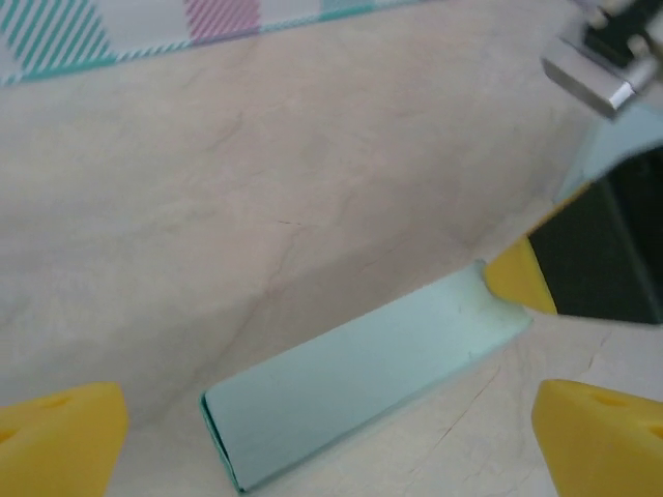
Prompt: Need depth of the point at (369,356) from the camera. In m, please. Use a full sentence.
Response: The point at (369,356) lies at roughly 0.172 m from the camera.

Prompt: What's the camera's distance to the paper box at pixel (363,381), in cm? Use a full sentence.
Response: From the viewpoint of this photo, the paper box at pixel (363,381) is 16.6 cm away.

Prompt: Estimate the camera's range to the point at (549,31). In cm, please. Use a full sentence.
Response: The distance from the camera to the point at (549,31) is 56.2 cm.

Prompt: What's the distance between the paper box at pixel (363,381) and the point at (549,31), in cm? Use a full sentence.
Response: The paper box at pixel (363,381) and the point at (549,31) sit about 61.2 cm from each other.

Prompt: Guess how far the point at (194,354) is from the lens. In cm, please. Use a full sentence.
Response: The camera sees the point at (194,354) at a depth of 26.8 cm.

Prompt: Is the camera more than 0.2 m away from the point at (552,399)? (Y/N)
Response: N

